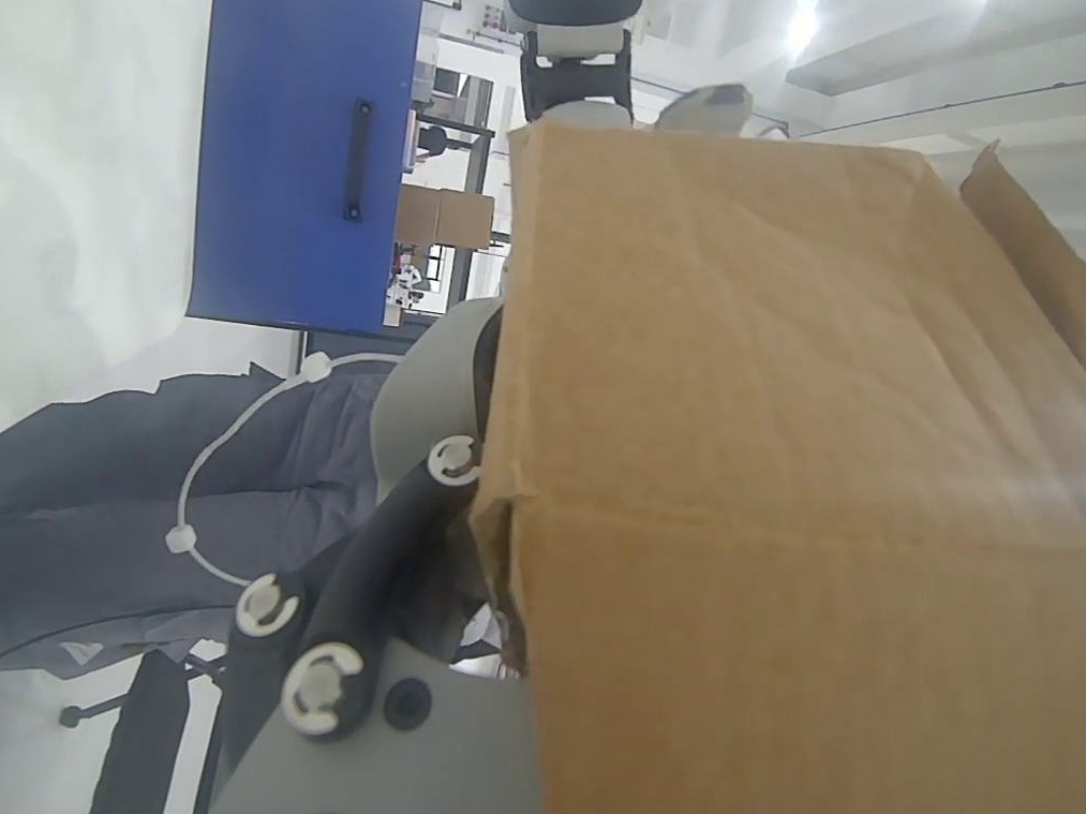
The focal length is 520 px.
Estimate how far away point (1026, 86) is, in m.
3.48
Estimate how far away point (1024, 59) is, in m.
3.43
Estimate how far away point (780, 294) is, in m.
0.08
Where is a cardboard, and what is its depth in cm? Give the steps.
Position in the image: (451, 218)
Edge pixels: (441, 243), (448, 189)
Size in pixels = √((448 - 441)² + (243 - 189)²) = 54 px
Real size ≈ 8.0 cm
Depth = focal length · real size / size in pixels = 520 · 8.0 / 54 = 77.0 cm
